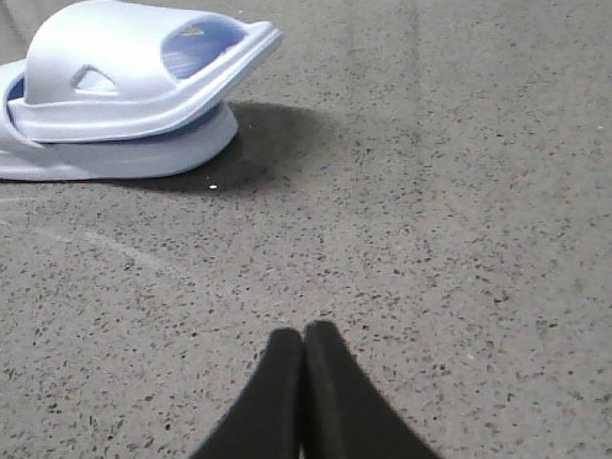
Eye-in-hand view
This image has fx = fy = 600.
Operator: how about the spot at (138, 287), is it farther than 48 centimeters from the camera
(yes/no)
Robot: no
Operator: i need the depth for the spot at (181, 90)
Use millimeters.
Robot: 285 millimeters
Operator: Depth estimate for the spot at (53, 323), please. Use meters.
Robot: 0.283 meters
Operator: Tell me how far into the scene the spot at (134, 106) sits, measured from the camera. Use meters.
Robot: 0.300 meters
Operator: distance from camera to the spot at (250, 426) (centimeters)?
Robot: 8.0 centimeters
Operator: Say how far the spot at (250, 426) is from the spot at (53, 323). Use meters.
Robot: 0.231 meters
